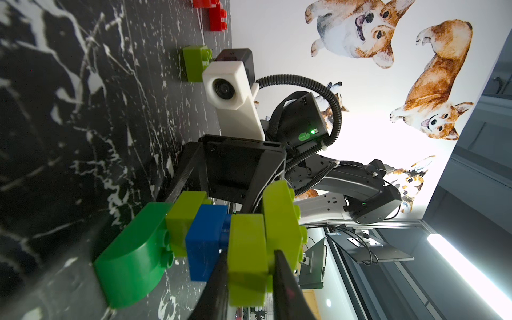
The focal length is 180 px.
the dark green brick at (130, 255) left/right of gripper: left
